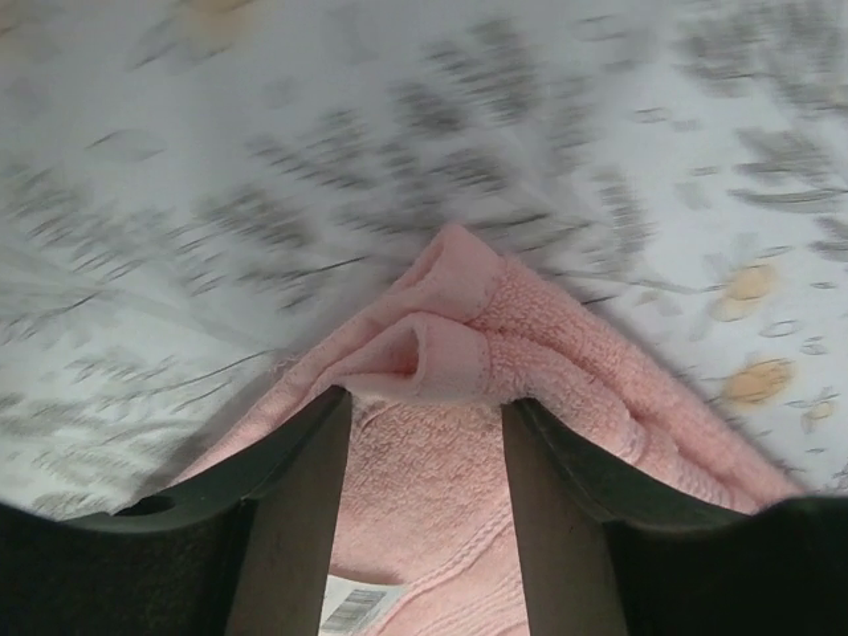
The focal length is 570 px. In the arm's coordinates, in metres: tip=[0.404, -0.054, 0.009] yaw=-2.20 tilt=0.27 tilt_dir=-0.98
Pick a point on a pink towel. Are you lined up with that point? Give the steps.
Pink towel: at (473, 338)
Where the gripper would land: (425, 398)
Gap right in the image ≈ 0.012 m
Gap up in the image ≈ 0.023 m
Image right, in the arm's axes = (cos(yaw), sin(yaw)) = (cos(-2.20), sin(-2.20)) = (-0.589, -0.808)
Image up, in the arm's axes = (-sin(yaw), cos(yaw)) = (0.808, -0.589)
Move = gap right × image right + gap up × image up = 0.012 × (-0.589, -0.808) + 0.023 × (0.808, -0.589) = (0.012, -0.023) m
Target = tip + move = (0.404, -0.054) + (0.012, -0.023) = (0.416, -0.077) m
Length of the move = √(0.012² + (-0.023)²) = 0.026 m
Lined up (within 0.02 m)? 0.026 ≥ 0.02, so no
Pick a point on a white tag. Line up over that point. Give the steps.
White tag: at (357, 602)
Where the gripper would land: (425, 398)
Gap right in the image ≈ -0.024 m
Gap up in the image ≈ -0.086 m
Image right, in the arm's axes = (cos(yaw), sin(yaw)) = (cos(-2.20), sin(-2.20)) = (-0.589, -0.808)
Image up, in the arm's axes = (-sin(yaw), cos(yaw)) = (0.808, -0.589)
Move = gap right × image right + gap up × image up = -0.024 × (-0.589, -0.808) + (-0.086) × (0.808, -0.589) = (-0.055, 0.070) m
Target = tip + move = (0.404, -0.054) + (-0.055, 0.070) = (0.349, 0.016) m
Length of the move = √((-0.055)² + 0.070²) = 0.089 m
Lined up to begin with (within 0.02 m)? 0.089 ≥ 0.02, so no
